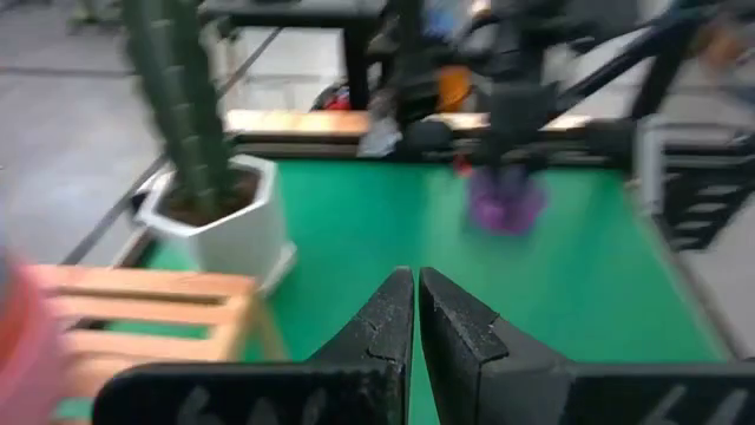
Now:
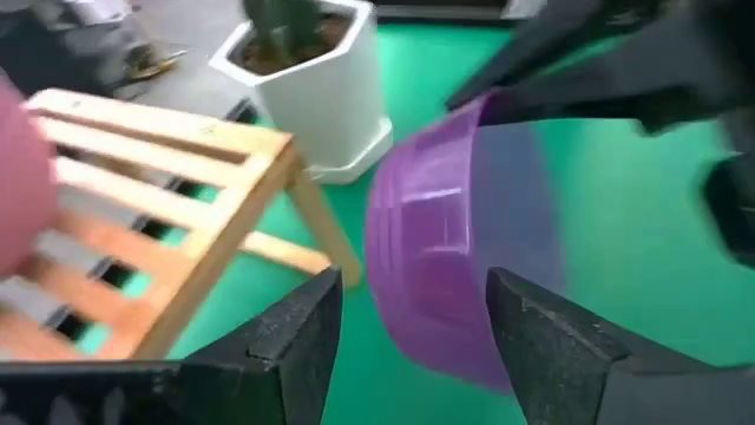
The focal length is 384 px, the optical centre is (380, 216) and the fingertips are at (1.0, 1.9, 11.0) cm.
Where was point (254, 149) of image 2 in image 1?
[228, 291]
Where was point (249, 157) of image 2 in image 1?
[228, 298]
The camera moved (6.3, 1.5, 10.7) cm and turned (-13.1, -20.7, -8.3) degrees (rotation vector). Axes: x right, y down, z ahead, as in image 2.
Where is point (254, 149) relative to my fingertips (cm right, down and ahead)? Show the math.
Same point in image 1: (228, 291)
Lens distortion: small
Corrected for the turn = (228, 291) rotated by (13.1, 20.7, 8.3) degrees = (373, 188)
Disparity in x = 373 − 254 = 119 px
Pixels from centre = 373 − 380 = -7 px
Depth = (focal length × move right − pixels from centre × move ahead) / disparity = (384 × 6.3 − (-7) × 10.7) / 119 = (2419.2 − (-74.9)) / 119 = 2494.1 / 119 = 21.0 cm
Right of the camera = (x − centre x) × depth / focal length = (254 − 380) × 21.0 / 384 = -6.9 cm
Down from the camera = (y − centre y) × depth / focal length = (149 − 216) × 21.0 / 384 = -3.7 cm
From the fingertips = (right, down, depth) − fingertips = (-6.9, -3.7, 21.0) − (1.0, 1.9, 11.0) = (-7.9, -5.6, 10.0) cm
If I closed now, would that point be between the fingertips? no
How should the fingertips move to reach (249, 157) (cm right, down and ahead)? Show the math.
Same point in image 1: (228, 298)
Lens distortion: small
Corrected for the turn = (228, 298) rotated by (13.1, 20.7, 8.3) degrees = (372, 195)
Disparity in x = 372 − 249 = 123 px
Pixels from centre = 372 − 380 = -8 px
Depth = (focal length × move right − pixels from centre × move ahead) / disparity = (384 × 6.3 − (-8) × 10.7) / 123 = (2419.2 − (-85.6)) / 123 = 2504.8 / 123 = 20.4 cm
Right of the camera = (x − centre x) × depth / focal length = (249 − 380) × 20.4 / 384 = -7.0 cm
Down from the camera = (y − centre y) × depth / focal length = (157 − 216) × 20.4 / 384 = -3.1 cm
From the fingertips = (right, down, depth) − fingertips = (-7.0, -3.1, 20.4) − (1.0, 1.9, 11.0) = (-8.0, -5.0, 9.4) cm
If I closed now, would that point be between the fingertips? no
